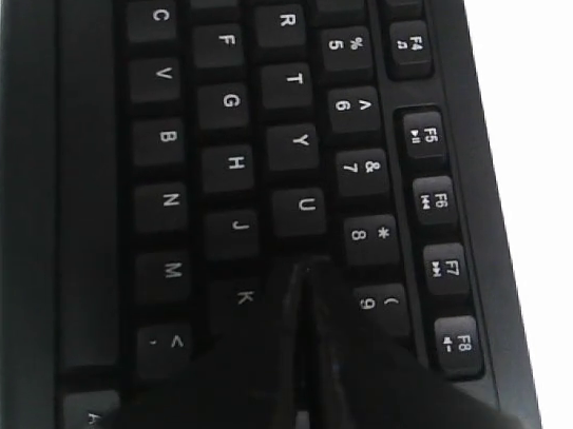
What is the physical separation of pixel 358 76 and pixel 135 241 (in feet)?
0.262

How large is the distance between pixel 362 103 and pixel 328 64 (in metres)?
0.015

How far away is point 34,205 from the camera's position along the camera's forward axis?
150 millimetres

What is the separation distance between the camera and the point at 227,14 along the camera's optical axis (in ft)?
0.510

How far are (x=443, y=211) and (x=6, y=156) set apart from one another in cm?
12.6

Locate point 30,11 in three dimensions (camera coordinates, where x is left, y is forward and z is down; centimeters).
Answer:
(7.9, 16.0, -6.3)

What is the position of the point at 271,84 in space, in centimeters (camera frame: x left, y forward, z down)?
(0.4, 15.1, -3.8)

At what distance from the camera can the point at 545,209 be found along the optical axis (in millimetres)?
164

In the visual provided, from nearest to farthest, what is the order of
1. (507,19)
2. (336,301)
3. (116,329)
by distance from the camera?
(336,301), (116,329), (507,19)

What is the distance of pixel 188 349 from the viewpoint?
140mm

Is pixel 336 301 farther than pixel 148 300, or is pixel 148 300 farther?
pixel 148 300

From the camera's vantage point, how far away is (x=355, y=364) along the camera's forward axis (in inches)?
2.93

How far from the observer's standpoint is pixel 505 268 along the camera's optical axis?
145 millimetres

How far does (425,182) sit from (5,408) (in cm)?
12.8

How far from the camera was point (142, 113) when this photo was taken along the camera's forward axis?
0.498 feet

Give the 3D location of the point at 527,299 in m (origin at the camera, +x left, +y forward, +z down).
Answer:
(-0.073, 0.160, 0.026)

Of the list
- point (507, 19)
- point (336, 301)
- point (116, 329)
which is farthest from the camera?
point (507, 19)

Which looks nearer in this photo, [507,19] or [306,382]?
[306,382]

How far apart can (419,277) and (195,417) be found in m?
0.097

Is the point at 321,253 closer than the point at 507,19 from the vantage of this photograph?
Yes

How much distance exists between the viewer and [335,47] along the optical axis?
0.152 m

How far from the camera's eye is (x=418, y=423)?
0.057 m
